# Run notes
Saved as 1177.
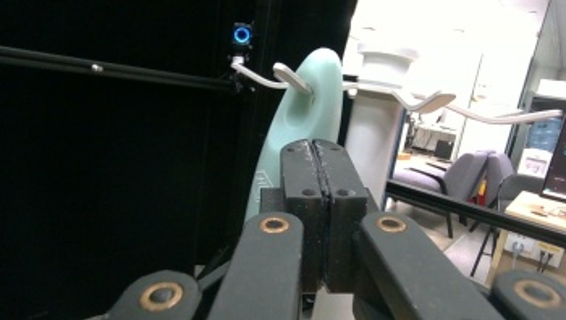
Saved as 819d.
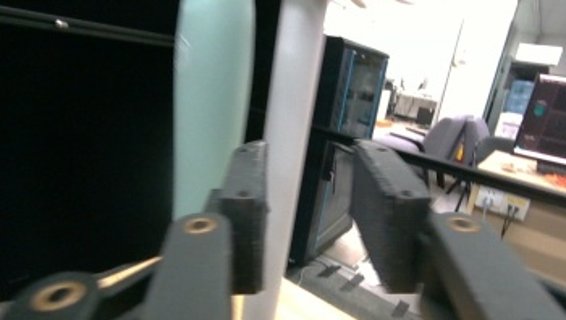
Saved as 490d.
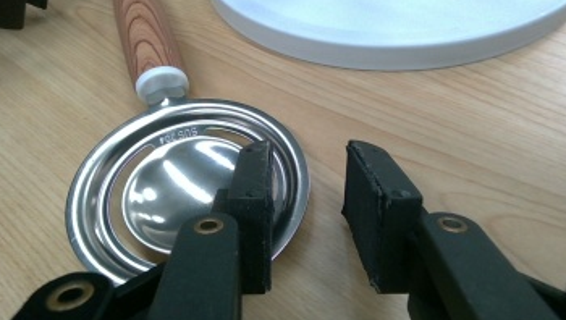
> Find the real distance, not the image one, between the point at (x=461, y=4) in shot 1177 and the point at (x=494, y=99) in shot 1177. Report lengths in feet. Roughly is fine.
About 4 feet
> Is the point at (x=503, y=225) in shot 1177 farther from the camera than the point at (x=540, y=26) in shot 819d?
No
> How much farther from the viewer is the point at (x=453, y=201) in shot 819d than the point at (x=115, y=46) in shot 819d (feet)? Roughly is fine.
About 7 feet
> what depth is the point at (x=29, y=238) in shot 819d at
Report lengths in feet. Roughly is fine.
About 4 feet
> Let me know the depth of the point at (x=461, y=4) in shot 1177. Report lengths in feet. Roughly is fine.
About 14 feet
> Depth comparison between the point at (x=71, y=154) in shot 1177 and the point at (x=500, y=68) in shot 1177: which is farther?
The point at (x=500, y=68) in shot 1177
